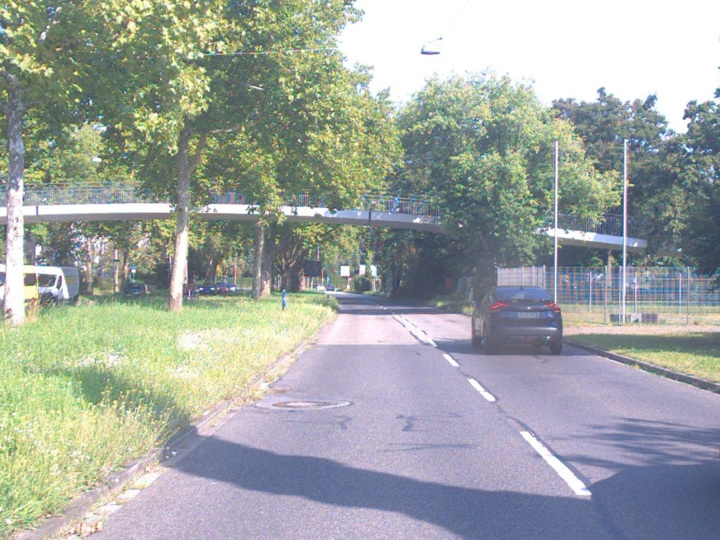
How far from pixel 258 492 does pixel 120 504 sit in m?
0.97

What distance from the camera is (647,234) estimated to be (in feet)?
186

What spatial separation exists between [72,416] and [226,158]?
38102mm

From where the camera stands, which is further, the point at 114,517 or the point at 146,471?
the point at 146,471

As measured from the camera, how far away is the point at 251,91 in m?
32.3

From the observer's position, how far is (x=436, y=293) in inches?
3107

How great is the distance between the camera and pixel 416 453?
29.0 ft

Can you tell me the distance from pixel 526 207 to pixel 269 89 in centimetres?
1904

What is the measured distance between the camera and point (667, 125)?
63275 millimetres

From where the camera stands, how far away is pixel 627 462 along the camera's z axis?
27.6 ft

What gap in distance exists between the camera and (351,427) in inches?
415

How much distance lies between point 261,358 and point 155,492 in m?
9.71

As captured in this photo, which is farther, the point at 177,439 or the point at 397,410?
the point at 397,410

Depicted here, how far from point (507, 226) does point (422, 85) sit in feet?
29.0

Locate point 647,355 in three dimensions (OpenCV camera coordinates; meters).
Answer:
(5.73, 1.62, 19.27)

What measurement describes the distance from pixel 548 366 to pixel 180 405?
9.94m

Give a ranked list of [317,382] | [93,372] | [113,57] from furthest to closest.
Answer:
[113,57]
[317,382]
[93,372]

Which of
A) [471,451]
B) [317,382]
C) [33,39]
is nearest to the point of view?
[471,451]

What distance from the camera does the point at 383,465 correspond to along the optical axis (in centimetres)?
817

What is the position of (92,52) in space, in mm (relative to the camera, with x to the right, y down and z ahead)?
(-5465, -4248, 20340)

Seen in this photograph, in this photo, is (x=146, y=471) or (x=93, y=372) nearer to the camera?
(x=146, y=471)

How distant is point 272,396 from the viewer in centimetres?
1377

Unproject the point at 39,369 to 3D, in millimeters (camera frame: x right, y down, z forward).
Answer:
(-3282, 974, 10183)
